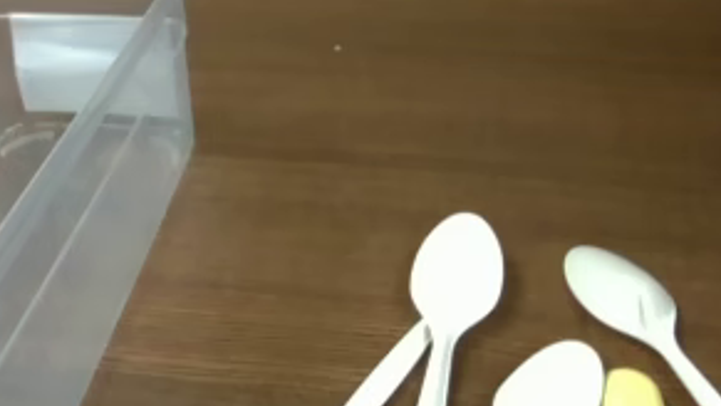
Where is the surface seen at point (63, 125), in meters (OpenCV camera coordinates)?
(-0.161, -0.042, 0.428)

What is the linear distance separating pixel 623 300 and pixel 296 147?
17.7cm

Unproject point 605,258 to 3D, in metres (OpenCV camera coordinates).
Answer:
(0.103, 0.024, 0.348)

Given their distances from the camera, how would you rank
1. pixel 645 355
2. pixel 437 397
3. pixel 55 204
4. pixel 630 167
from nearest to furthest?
1. pixel 55 204
2. pixel 437 397
3. pixel 645 355
4. pixel 630 167

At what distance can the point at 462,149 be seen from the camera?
415 mm

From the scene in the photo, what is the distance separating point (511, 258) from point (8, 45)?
277 millimetres

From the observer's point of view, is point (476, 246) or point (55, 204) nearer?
point (55, 204)

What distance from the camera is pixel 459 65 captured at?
0.48 m

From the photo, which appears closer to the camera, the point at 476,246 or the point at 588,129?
the point at 476,246

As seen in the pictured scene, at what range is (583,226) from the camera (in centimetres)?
36.6

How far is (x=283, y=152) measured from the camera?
16.25 inches

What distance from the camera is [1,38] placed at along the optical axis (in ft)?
1.34

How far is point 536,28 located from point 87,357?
0.35 metres

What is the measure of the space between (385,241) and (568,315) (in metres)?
0.08

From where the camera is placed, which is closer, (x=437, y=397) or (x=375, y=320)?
(x=437, y=397)

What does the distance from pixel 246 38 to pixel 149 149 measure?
189 mm

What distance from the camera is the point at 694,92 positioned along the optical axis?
18.08 inches

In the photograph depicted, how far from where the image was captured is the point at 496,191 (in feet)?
1.27

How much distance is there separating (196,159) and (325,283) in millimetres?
114

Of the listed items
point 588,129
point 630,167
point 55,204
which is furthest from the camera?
point 588,129

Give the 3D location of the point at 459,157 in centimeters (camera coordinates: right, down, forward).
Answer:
(4.9, -2.2, 40.9)

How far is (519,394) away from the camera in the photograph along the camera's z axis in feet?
0.94

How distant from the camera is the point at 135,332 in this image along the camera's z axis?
311 millimetres
